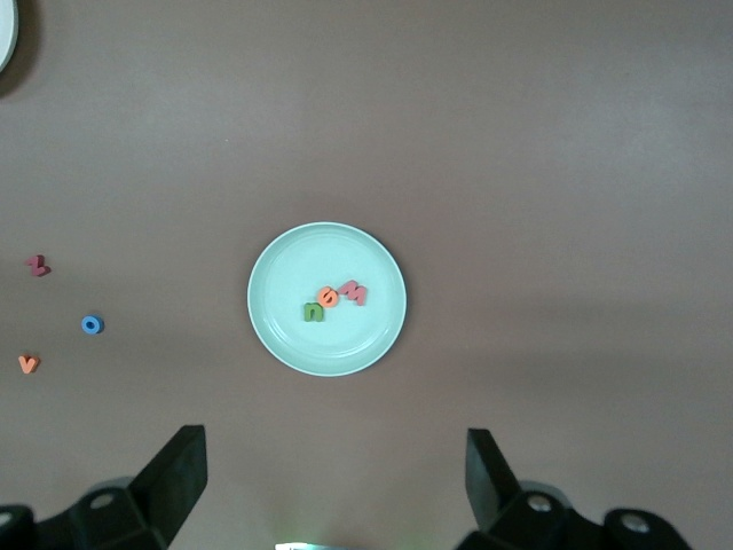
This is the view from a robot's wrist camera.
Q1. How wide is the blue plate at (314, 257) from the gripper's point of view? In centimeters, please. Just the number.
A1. 19.9

